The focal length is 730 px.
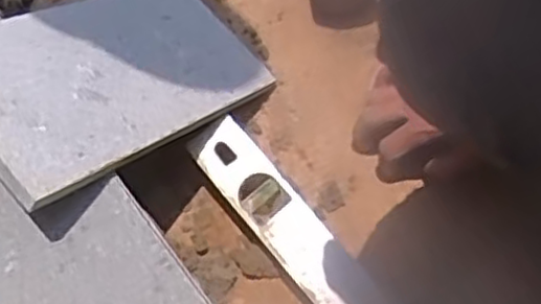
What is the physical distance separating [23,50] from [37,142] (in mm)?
92

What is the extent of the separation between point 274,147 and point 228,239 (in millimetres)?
97

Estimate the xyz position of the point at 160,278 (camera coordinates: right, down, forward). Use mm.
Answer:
(-77, 89, 517)

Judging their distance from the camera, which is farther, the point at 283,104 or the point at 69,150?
the point at 283,104

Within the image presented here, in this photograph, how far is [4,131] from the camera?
0.495 metres

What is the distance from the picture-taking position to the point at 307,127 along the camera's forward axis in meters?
0.702

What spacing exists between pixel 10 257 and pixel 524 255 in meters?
0.435

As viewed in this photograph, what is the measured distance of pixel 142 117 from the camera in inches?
22.55

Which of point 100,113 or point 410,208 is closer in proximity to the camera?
point 100,113

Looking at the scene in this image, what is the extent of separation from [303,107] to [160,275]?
255mm

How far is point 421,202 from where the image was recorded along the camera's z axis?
680 mm

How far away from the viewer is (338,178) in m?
0.684

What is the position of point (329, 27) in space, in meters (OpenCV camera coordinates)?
(0.059, -0.125, 0.734)

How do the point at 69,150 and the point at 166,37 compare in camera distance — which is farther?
the point at 166,37

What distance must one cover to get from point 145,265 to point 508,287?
32.4 centimetres

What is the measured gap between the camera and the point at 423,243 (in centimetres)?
66.9

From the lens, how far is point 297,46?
0.730m

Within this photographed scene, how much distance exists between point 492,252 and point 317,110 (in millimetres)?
202

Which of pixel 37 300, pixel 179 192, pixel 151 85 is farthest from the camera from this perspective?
pixel 179 192

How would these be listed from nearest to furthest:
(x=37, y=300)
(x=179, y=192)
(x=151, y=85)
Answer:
1. (x=37, y=300)
2. (x=151, y=85)
3. (x=179, y=192)

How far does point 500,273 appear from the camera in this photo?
660 millimetres

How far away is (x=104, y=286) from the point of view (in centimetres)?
51.4

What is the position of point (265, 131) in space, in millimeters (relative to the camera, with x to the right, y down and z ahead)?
(-5, -20, 701)
